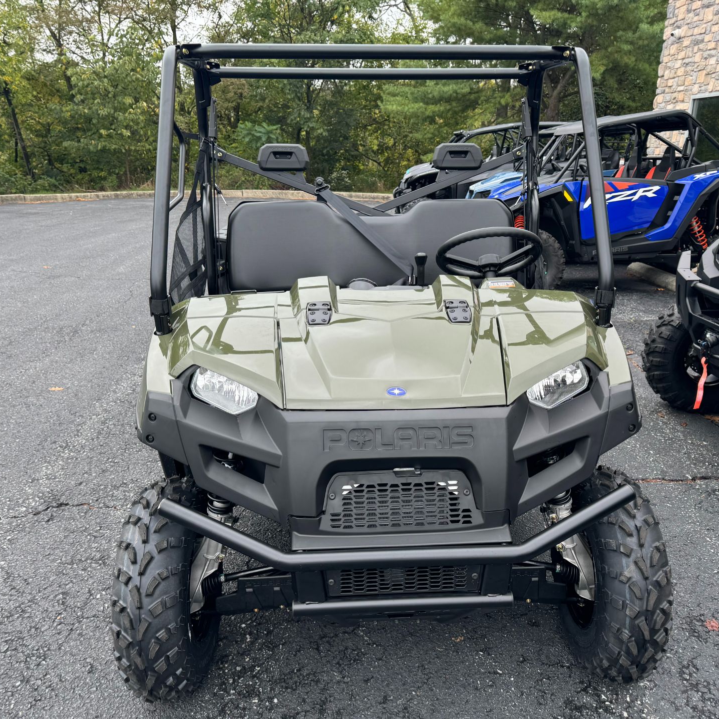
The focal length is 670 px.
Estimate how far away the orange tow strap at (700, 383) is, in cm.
337.7
